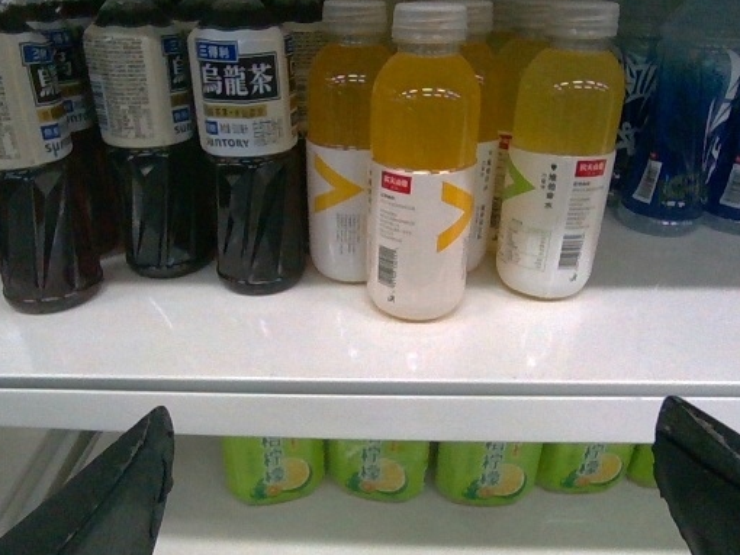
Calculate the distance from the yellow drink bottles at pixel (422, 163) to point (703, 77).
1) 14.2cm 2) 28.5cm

2

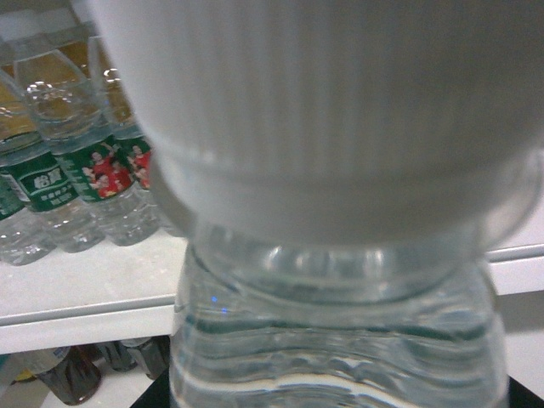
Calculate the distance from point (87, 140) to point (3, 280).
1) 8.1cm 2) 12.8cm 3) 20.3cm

3

